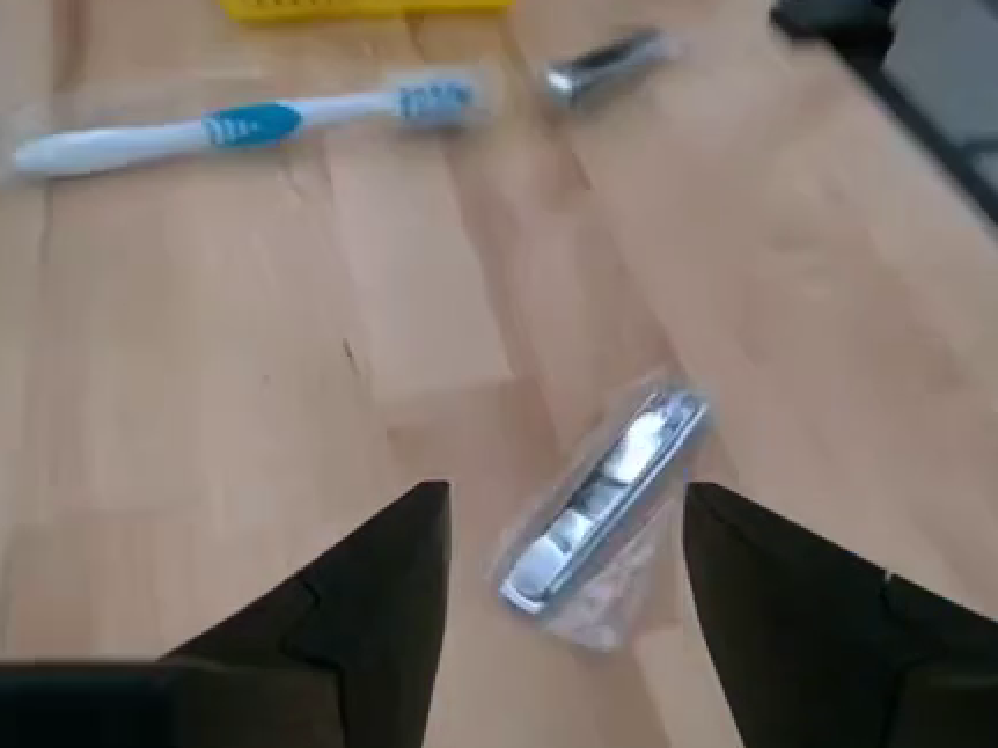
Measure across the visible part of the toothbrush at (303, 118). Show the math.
Physical size: about 16.1 cm
Edge pixels: (16, 157), (477, 96)
Apparent size = sqrt((477 - 16)^2 + (157 - 96)^2) = 465 px
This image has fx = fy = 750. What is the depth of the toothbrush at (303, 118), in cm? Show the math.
Distance from the camera = focal length * physical size / apparent size = 750 * 16.1 / 465 = 26.0 cm
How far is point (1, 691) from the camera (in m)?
0.035
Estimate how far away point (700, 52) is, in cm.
34.1
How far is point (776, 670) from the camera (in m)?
0.078
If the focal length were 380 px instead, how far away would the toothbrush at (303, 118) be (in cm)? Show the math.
Distance from the camera = focal length * physical size / apparent size = 380 * 16.1 / 465 = 13.2 cm
